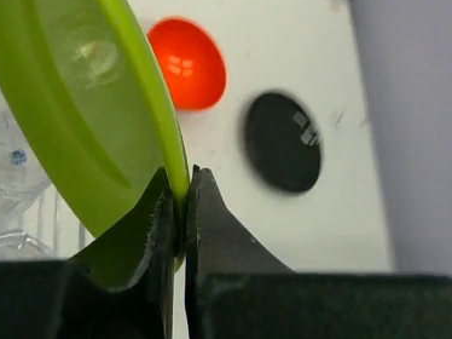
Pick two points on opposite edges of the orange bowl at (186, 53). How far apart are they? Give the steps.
Real span: about 11.1 cm
Edge pixels: (173, 17), (208, 107)
Apparent span = sqrt((208 - 173)^2 + (107 - 17)^2) = 97 px
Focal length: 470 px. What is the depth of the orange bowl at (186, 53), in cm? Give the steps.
Depth = focal length * real span / apparent span = 470 * 11.1 / 97 = 53.8 cm
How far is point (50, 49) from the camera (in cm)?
19.5
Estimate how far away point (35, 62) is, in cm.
20.8
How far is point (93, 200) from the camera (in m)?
0.208
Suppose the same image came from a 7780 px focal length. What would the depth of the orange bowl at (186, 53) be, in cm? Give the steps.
Depth = focal length * real span / apparent span = 7780 * 11.1 / 97 = 890.3 cm
